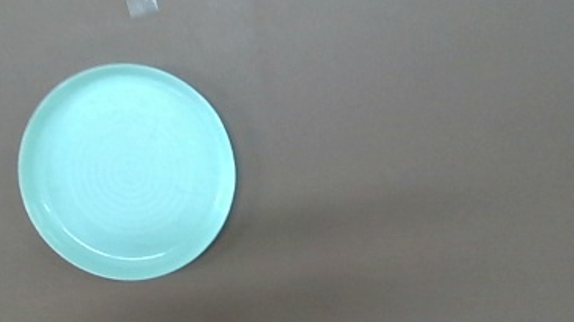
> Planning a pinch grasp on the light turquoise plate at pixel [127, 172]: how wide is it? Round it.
18cm
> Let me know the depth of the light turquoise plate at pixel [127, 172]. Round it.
52cm
